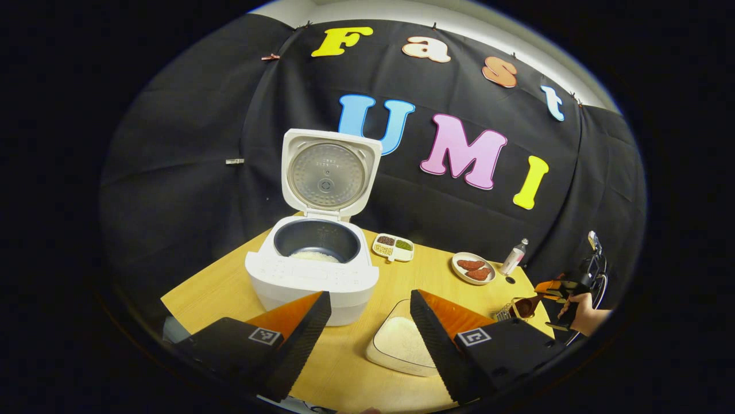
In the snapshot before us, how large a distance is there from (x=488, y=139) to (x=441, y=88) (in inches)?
12.72

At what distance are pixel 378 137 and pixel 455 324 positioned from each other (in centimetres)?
76.8

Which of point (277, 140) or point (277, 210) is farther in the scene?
point (277, 210)

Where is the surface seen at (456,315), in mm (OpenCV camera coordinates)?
(58, 78, 92)

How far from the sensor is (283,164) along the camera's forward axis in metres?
0.407

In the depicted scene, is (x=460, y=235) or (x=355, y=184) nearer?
(x=355, y=184)

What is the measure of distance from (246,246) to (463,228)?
0.875 metres

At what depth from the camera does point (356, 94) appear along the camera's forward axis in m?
0.659

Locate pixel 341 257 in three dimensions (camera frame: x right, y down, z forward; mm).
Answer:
(-73, 148, 503)

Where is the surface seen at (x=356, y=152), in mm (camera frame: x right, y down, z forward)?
(-26, -159, 413)

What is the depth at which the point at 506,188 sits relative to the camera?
2.139 feet

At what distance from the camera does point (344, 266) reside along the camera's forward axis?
0.925 ft

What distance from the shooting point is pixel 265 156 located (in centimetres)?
78.4

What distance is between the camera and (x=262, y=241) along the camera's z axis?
0.553m

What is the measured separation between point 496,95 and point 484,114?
165mm

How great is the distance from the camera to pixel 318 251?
20.66 inches

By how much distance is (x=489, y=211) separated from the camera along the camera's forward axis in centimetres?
70.3

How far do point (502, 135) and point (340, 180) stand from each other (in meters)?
0.735

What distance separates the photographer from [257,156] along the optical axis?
0.774m

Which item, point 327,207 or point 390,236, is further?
point 390,236

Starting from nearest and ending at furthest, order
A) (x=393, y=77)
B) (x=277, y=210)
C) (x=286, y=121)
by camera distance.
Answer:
(x=393, y=77) < (x=286, y=121) < (x=277, y=210)

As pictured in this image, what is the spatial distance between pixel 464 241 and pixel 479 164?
40.4 centimetres

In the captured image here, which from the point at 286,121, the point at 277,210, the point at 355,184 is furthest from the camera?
the point at 277,210
